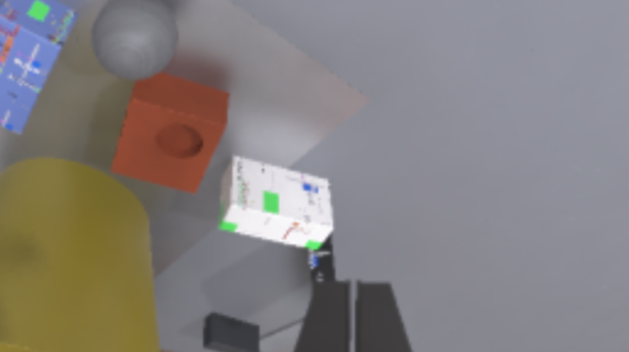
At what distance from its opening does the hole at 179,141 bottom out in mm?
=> 8 mm
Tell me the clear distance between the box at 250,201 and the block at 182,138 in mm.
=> 19 mm
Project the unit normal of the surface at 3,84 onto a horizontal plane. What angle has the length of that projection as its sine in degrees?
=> 0°
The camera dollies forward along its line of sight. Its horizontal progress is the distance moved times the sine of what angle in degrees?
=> 48°
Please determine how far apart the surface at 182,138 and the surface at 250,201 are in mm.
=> 56 mm
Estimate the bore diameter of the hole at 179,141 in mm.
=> 27 mm
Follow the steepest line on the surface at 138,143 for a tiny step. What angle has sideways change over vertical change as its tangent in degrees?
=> 90°
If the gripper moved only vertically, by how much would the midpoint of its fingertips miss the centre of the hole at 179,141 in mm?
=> 124 mm
